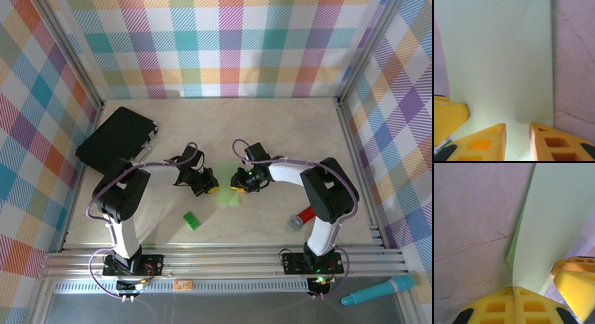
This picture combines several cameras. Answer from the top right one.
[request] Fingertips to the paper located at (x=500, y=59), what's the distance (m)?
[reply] Estimated at 0.050m.
